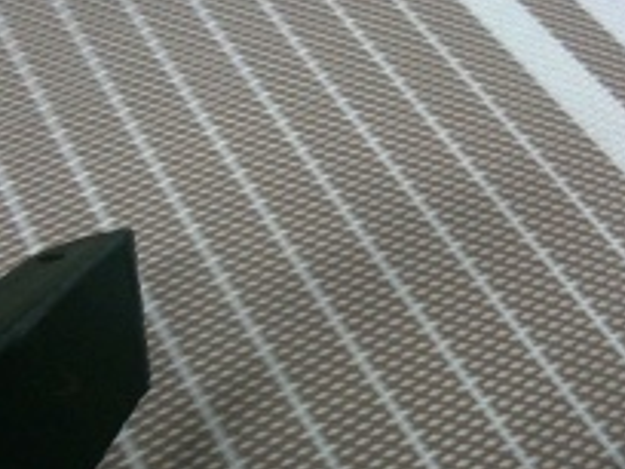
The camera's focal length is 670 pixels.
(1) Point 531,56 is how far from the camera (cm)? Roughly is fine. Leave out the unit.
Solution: 14
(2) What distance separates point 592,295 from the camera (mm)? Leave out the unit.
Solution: 113
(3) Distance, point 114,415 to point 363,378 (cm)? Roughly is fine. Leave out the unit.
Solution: 4
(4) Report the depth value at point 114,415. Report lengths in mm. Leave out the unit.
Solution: 84
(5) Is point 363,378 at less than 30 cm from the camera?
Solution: Yes
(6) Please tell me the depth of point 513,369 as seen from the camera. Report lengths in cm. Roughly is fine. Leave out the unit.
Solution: 11
